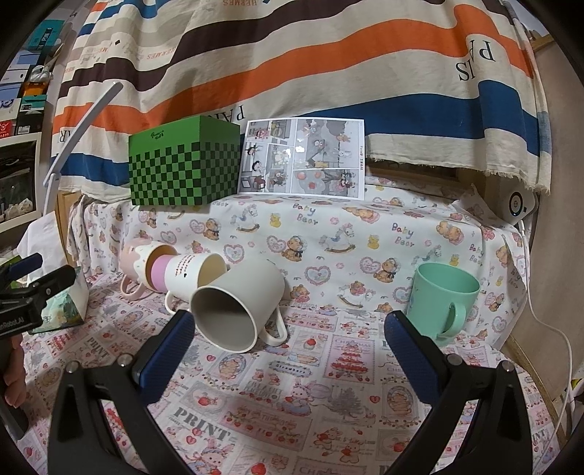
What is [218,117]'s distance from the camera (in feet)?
1.27

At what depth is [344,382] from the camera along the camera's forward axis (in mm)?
189

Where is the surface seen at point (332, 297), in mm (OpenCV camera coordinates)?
(62, 75, 320)

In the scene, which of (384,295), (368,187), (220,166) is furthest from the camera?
(368,187)

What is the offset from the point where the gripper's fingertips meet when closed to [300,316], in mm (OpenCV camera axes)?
(13, 61, 170)

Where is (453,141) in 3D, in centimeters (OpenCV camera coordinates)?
(22.9, -14.7, 22.7)

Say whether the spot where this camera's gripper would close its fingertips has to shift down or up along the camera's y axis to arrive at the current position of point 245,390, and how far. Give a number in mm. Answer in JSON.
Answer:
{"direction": "down", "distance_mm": 99}

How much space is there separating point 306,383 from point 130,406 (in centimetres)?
18.5

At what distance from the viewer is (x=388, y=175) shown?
1.176 feet

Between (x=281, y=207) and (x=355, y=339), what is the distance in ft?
0.64

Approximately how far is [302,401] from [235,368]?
0.08 metres

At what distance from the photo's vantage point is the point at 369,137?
0.34 meters

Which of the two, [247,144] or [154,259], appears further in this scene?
[247,144]

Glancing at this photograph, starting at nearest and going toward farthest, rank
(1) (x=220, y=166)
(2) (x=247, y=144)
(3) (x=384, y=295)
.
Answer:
(3) (x=384, y=295) < (1) (x=220, y=166) < (2) (x=247, y=144)

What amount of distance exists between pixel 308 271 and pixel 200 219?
7.15 inches

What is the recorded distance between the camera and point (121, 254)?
0.31 m

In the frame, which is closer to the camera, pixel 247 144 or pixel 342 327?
pixel 342 327

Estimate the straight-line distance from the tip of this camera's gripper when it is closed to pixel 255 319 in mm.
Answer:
93

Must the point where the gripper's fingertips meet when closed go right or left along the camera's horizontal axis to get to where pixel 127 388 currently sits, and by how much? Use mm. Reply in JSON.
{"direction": "left", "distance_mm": 51}

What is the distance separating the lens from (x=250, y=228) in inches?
12.29

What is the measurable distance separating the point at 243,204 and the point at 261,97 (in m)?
0.25

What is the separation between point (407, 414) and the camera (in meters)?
0.14

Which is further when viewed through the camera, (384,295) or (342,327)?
(384,295)

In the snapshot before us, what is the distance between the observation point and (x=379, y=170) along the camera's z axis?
0.36 meters

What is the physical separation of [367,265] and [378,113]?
10.08 inches

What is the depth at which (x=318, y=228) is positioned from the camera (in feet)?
0.94

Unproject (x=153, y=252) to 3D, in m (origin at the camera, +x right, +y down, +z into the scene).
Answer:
(-0.213, 0.010, 0.302)
